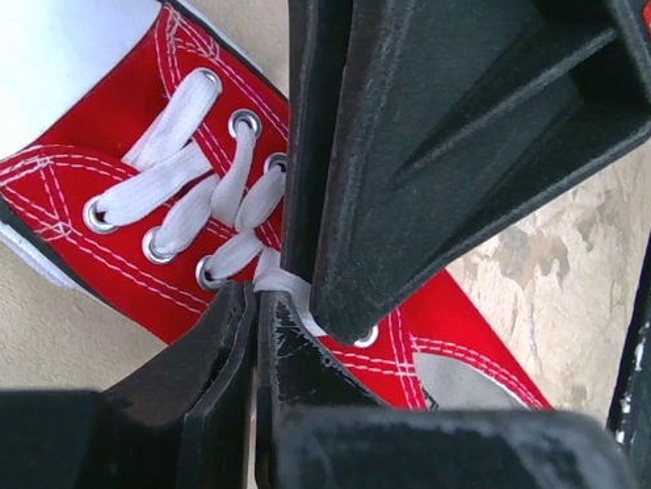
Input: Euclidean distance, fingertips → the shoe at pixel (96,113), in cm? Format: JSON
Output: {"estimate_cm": 6.2}
